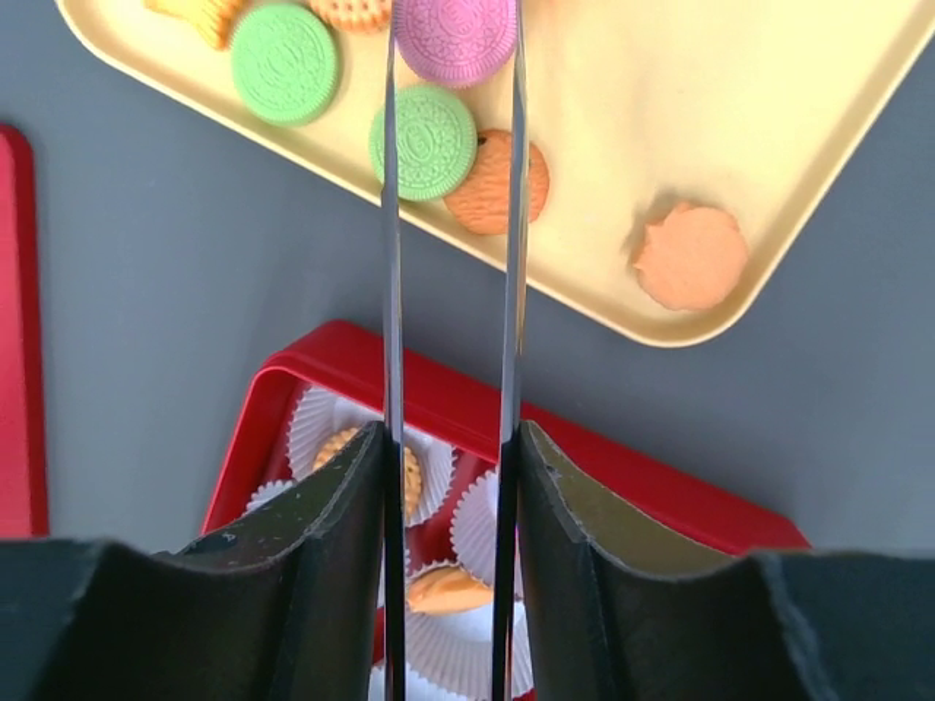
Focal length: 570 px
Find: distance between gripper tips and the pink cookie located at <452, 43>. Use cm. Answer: ~11.6 centimeters
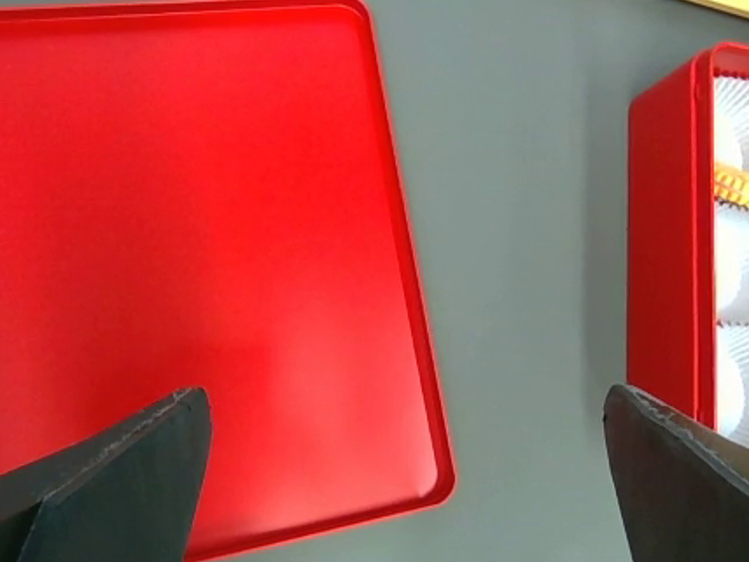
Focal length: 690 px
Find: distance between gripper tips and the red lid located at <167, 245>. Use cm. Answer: ~19.4 centimeters
